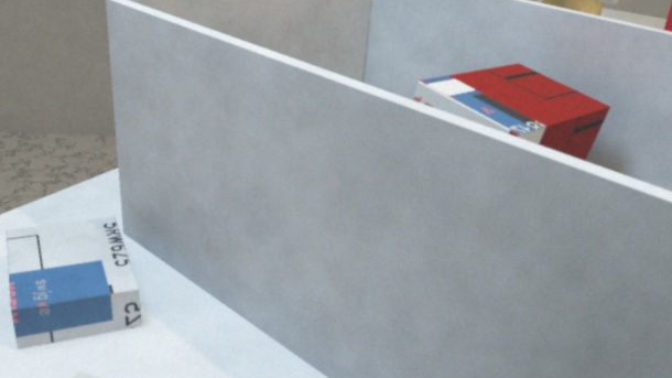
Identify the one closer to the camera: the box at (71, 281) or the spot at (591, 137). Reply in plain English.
Measured from the camera, the closer of the box at (71, 281) and the spot at (591, 137) is the box at (71, 281).

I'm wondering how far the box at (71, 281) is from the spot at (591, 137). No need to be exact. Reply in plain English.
The real-world distance between the spot at (591, 137) and the box at (71, 281) is approximately 0.34m.

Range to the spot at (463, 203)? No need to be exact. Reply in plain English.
From the lens, the spot at (463, 203) is about 0.30m away.

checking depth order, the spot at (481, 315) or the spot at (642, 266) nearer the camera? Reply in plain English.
Looking at the spot at (481, 315) and the spot at (642, 266), the camera sits closer to the spot at (642, 266).

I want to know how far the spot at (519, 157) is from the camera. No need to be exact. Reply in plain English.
By my estimate, the spot at (519, 157) is 0.27m from the camera.

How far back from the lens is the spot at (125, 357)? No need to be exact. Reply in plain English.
The estimated depth of the spot at (125, 357) from the camera is 0.40m.

